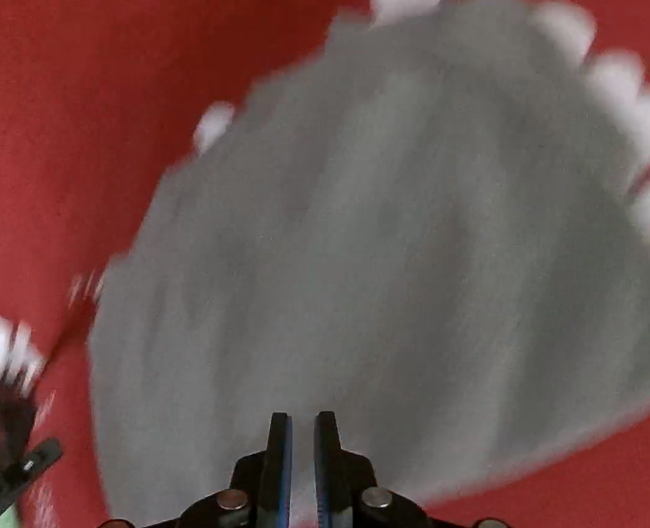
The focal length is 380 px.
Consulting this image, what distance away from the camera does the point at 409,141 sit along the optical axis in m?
0.20

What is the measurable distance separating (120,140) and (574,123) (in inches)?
11.68

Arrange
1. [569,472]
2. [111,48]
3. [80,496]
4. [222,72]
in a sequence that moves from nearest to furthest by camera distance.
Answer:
[569,472] → [111,48] → [222,72] → [80,496]

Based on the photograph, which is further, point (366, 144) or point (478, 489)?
point (366, 144)

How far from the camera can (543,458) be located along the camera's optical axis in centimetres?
12.4

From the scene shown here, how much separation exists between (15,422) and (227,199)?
24.37 inches

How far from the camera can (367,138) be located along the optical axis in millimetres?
211

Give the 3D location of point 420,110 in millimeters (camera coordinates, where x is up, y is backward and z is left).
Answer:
(88, -200, -54)

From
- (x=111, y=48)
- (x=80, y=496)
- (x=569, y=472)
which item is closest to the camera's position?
(x=569, y=472)

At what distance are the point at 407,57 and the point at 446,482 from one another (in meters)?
0.24

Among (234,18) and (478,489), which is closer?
(478,489)

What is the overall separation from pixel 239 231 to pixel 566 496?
0.24 metres

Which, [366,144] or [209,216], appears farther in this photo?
[209,216]

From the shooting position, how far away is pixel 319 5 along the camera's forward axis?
0.22m

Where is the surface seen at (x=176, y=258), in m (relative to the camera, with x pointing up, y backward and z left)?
(0.007, -0.280, 0.115)

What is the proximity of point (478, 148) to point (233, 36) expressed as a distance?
17.5 cm

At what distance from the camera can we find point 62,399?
41.9 centimetres

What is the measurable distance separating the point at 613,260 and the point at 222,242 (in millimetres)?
231

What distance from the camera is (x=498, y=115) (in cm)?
17.5

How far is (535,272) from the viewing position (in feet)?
0.49

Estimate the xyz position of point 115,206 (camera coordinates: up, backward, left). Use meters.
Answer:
(0.059, -0.307, 0.187)

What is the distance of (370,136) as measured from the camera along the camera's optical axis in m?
0.21

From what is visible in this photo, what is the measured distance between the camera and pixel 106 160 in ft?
0.86
